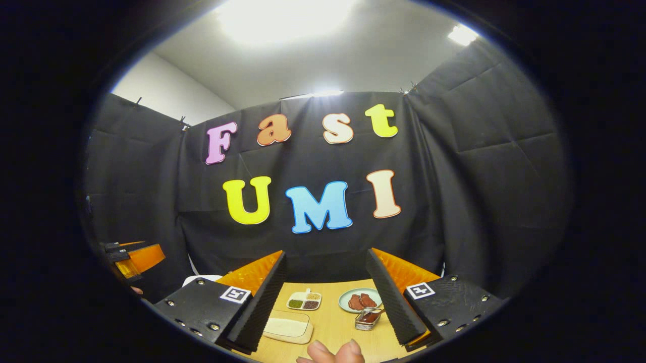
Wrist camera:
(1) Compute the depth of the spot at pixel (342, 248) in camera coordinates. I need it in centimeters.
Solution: 85.1
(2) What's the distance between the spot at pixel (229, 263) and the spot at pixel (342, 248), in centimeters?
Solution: 78.0
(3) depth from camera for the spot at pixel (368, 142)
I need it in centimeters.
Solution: 92.8
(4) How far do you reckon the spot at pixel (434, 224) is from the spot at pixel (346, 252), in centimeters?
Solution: 56.2
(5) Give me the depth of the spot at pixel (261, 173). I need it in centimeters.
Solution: 90.3
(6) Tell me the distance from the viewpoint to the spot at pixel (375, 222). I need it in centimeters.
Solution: 85.8
